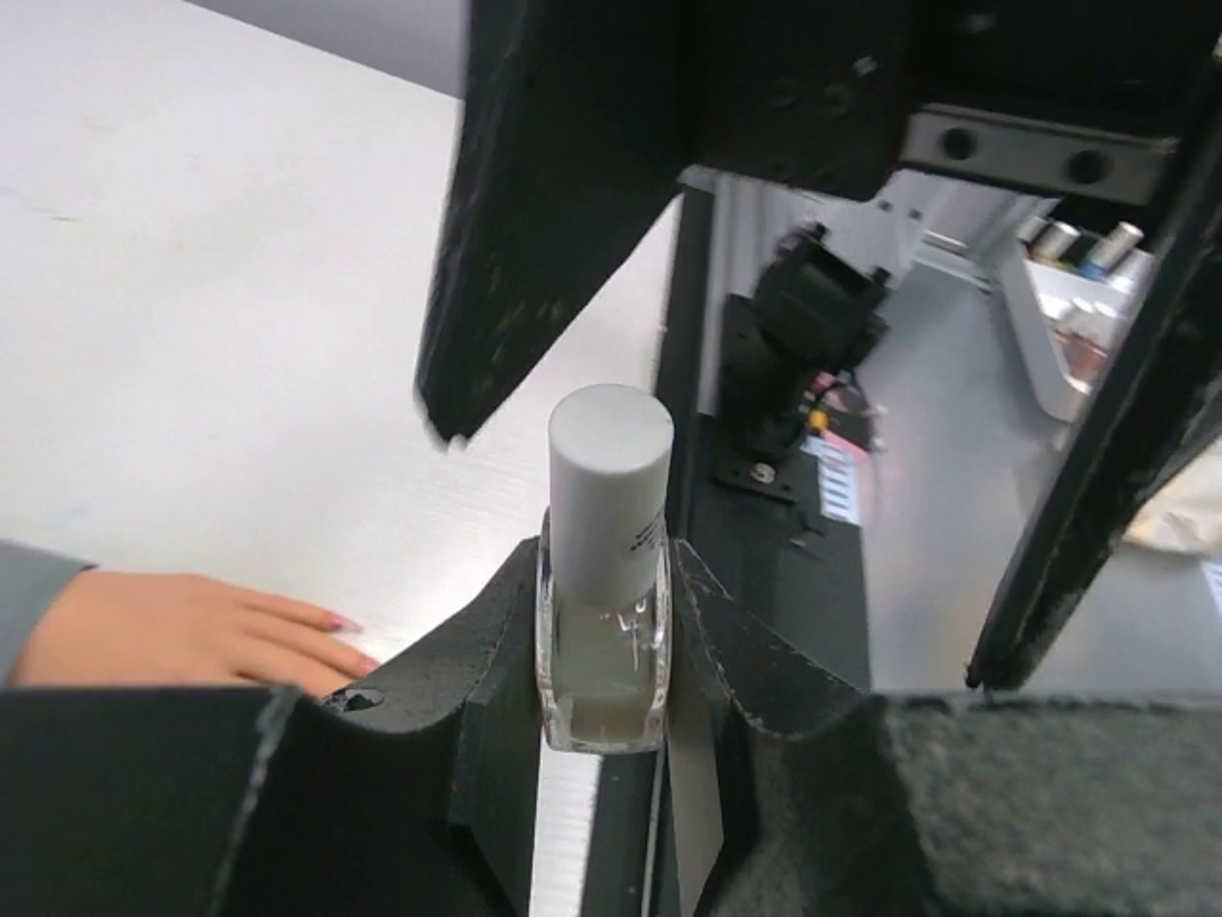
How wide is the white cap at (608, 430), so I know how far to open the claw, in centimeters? It's about 1.5 cm across.
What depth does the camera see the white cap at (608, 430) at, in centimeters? Close to 9.1 cm.
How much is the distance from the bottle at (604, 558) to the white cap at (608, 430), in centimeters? Straight line: 1.9 cm.
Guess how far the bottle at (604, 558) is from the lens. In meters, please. 0.100 m or so.
